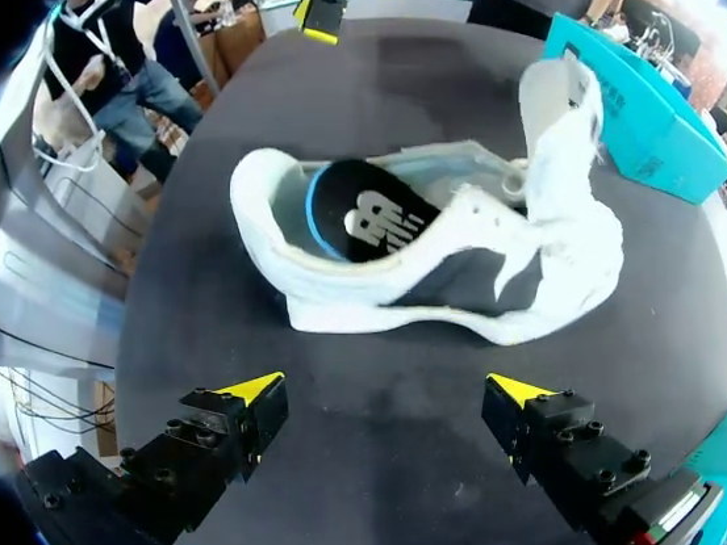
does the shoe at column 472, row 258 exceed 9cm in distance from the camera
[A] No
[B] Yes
B
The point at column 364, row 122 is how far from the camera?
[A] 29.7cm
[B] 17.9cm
A
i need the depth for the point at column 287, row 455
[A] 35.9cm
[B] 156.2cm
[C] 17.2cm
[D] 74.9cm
C
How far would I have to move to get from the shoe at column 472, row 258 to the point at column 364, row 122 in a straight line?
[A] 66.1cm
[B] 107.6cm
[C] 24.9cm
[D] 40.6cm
C
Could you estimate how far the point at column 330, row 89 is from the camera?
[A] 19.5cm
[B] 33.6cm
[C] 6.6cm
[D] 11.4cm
B
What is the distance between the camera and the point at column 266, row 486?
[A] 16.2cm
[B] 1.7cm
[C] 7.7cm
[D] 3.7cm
A
